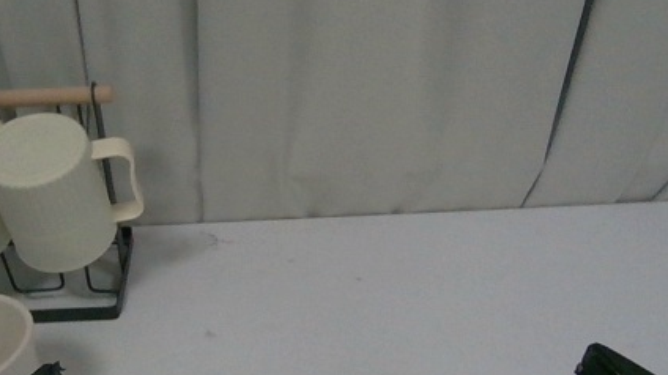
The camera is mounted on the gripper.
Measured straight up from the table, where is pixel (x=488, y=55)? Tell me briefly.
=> Its height is 6.9 inches.
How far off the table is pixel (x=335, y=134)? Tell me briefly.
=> It's 3.9 inches up.
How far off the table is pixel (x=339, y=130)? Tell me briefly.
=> Its height is 4.1 inches.
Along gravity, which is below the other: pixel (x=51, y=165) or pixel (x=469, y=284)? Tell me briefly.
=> It's pixel (x=469, y=284).
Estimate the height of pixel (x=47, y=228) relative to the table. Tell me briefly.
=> Its height is 4.1 inches.
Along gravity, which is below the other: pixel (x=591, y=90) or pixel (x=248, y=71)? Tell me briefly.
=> It's pixel (x=591, y=90).
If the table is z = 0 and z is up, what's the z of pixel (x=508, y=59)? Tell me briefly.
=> It's 6.7 inches up.
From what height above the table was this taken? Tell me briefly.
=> The camera is at 13.0 inches.
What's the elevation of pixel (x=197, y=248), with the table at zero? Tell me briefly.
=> It's 0.0 inches up.
